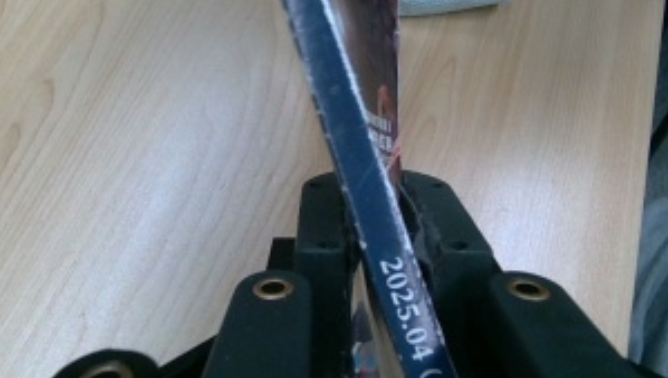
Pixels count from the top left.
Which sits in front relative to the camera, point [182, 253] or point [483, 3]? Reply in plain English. Comparing how far point [182, 253] and point [483, 3] are from the camera, the nearer is point [182, 253].
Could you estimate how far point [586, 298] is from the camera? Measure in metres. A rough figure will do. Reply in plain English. Along the camera's viewing axis, point [586, 298] is 0.27 m out.
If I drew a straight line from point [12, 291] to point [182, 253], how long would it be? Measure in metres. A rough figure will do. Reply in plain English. The direct distance between point [12, 291] and point [182, 253] works out to 0.09 m.
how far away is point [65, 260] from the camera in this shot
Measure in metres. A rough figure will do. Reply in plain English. The z-distance from the camera to point [65, 260] is 0.25 m.
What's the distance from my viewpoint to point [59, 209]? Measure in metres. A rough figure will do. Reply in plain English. Judging by eye, point [59, 209] is 0.26 m from the camera.
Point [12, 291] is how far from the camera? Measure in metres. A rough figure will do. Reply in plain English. The estimated depth of point [12, 291] from the camera is 0.24 m.
